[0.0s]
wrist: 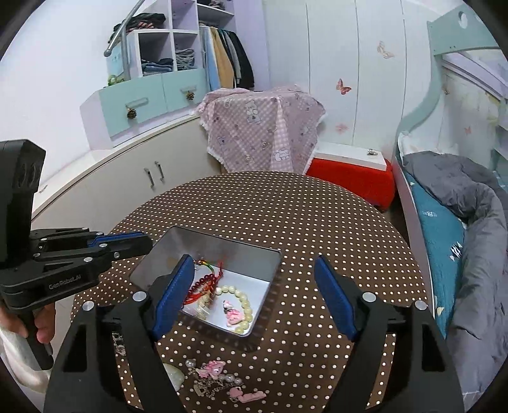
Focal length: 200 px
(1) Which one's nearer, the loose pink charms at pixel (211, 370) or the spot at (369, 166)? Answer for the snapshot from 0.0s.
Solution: the loose pink charms at pixel (211, 370)
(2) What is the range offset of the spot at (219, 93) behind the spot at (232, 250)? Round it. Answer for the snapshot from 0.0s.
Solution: 0.82 m
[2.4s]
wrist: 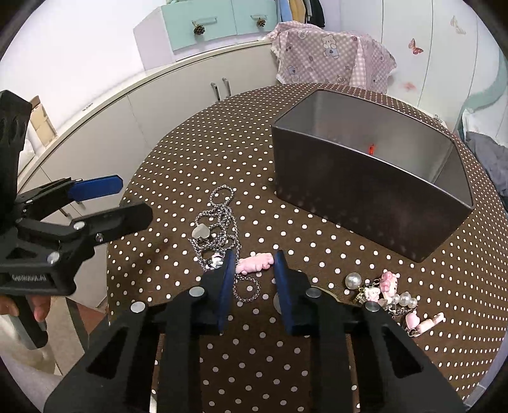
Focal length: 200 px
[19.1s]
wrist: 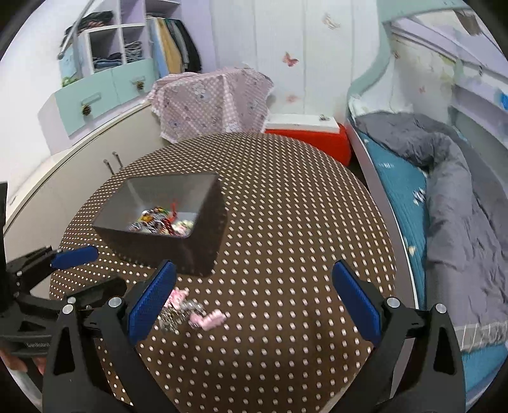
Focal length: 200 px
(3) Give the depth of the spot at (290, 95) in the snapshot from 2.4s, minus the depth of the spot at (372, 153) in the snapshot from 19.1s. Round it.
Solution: -0.60 m
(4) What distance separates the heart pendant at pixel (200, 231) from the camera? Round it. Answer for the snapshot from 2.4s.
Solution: 0.14 m
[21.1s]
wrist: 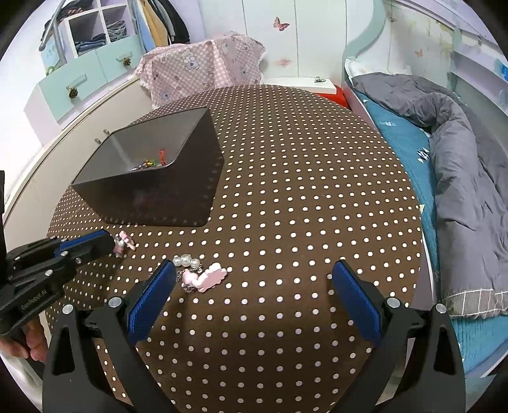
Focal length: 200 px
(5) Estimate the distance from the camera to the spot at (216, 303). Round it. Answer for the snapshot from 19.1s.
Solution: 0.17 m
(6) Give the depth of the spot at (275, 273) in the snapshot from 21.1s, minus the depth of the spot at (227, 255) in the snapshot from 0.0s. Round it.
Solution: -0.09 m
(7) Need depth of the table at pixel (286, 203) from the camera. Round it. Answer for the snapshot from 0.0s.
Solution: 0.36 m
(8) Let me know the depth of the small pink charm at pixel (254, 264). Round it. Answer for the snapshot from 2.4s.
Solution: 0.12 m
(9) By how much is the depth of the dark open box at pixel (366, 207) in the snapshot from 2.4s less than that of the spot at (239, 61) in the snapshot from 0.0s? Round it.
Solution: 1.06 m
